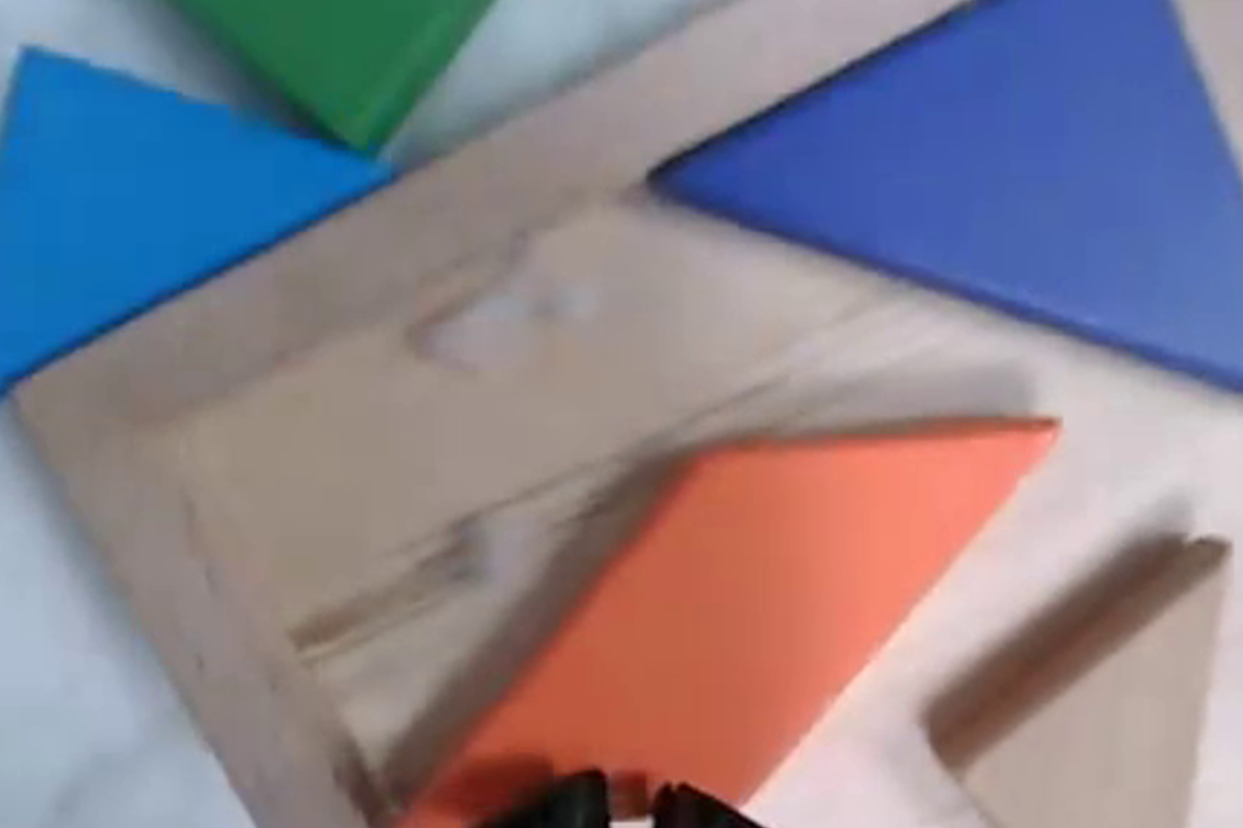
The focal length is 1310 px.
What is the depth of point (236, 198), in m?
0.119
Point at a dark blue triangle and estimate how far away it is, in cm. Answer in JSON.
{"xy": [1024, 157], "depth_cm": 12.0}
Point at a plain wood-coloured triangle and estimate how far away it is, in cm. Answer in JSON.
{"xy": [1073, 757], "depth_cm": 13.3}
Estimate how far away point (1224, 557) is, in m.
0.130
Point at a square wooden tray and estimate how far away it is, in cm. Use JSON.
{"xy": [340, 484], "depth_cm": 13.2}
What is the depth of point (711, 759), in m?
0.132
